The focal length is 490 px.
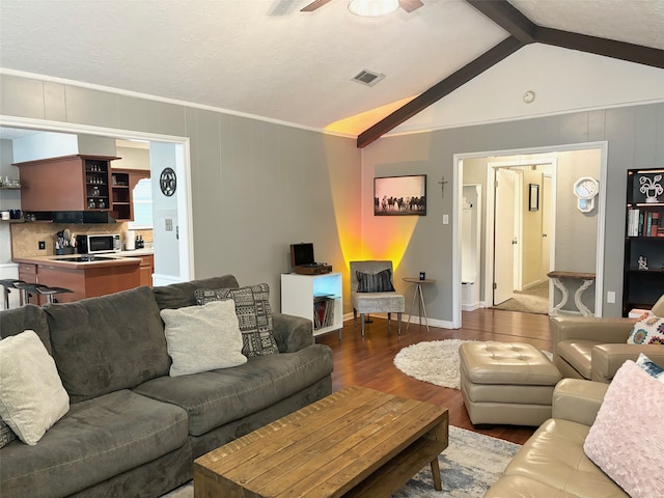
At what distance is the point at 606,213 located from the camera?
187 inches

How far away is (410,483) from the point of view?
255cm

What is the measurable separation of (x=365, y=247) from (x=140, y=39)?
404 centimetres

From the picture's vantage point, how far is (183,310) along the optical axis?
10.4 ft

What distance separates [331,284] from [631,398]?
13.2 ft

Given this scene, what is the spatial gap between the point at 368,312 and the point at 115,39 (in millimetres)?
3648

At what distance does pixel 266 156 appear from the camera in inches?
207

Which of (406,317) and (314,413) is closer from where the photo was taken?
(314,413)

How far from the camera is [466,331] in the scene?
580cm

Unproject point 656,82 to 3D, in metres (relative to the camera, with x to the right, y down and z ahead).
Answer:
(2.97, -1.52, 4.45)

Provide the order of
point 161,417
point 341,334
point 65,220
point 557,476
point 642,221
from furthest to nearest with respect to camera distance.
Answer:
point 65,220
point 341,334
point 642,221
point 161,417
point 557,476

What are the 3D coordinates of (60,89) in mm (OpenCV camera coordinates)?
(-1981, -1163, 3555)

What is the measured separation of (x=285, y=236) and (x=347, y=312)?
159 centimetres

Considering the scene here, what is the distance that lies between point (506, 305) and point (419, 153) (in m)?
2.93

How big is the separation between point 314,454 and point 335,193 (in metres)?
4.50

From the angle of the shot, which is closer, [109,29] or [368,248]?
[109,29]

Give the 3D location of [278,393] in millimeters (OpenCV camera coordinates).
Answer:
(-323, 876, 2945)

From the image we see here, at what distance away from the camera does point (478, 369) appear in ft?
10.3

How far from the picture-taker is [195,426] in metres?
2.54

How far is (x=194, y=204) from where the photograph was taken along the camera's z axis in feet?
14.9

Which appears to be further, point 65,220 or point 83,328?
point 65,220

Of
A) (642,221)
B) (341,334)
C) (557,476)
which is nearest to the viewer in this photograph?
(557,476)

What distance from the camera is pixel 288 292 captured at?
5.43 meters
